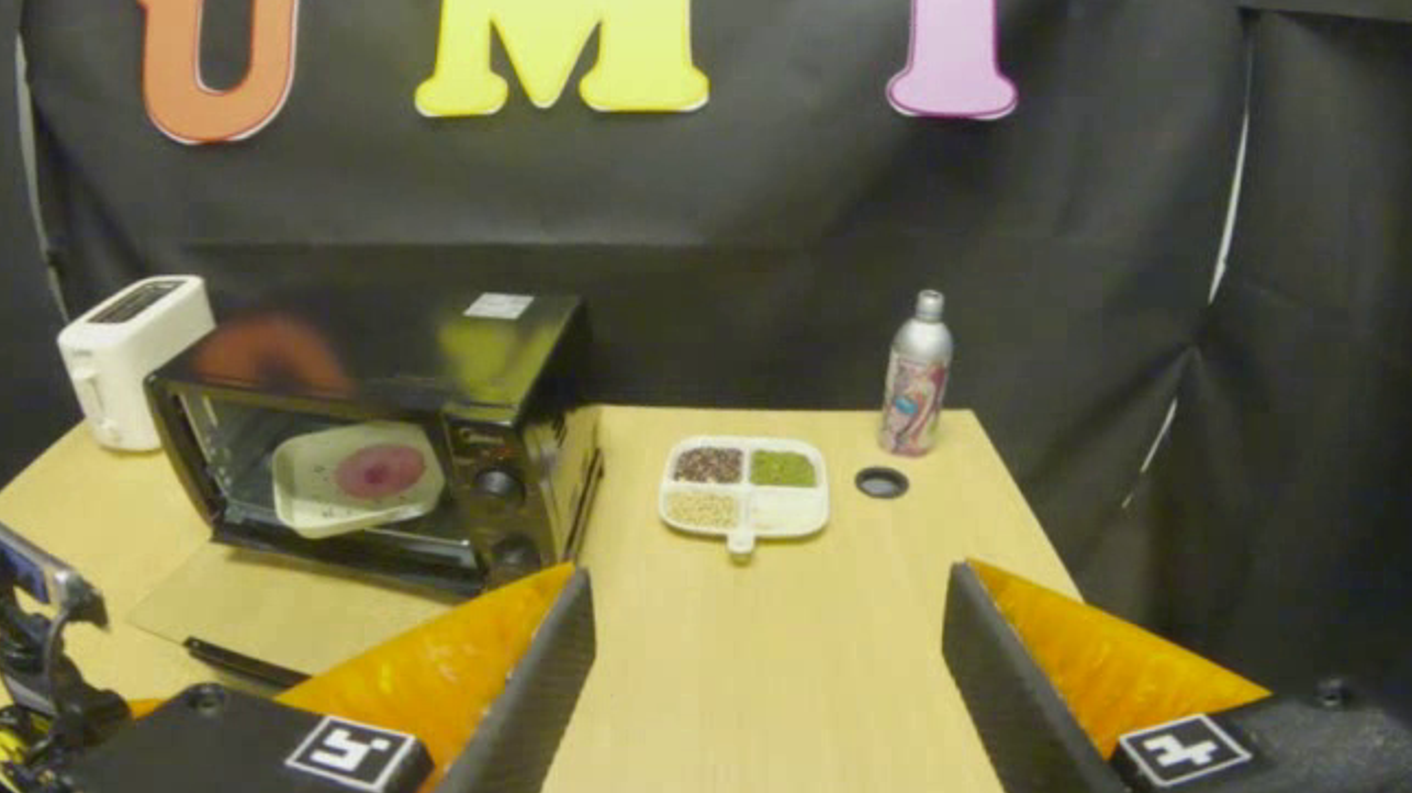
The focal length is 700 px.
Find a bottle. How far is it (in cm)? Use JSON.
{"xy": [921, 348], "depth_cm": 68.0}
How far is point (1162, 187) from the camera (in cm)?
81.2
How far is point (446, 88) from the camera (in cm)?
74.3
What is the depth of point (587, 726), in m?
0.378
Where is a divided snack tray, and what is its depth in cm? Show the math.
Position in the image: (745, 484)
Edge pixels: (659, 495), (826, 495)
Span in the image = 826 - 659 = 167 px
Actual span ≈ 15.5 cm
Depth = focal length × actual span / span in the image = 700 × 15.5 / 167 = 65.0 cm
